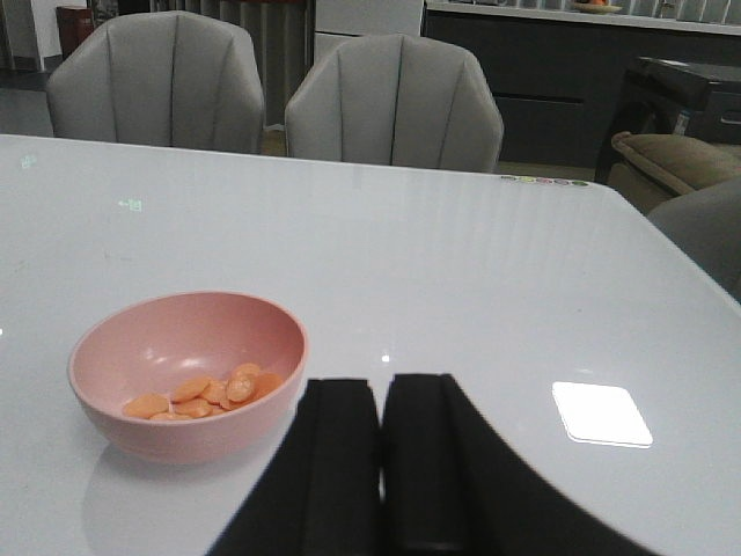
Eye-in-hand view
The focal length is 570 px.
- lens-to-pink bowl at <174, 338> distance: 15 inches
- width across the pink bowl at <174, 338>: 5 inches
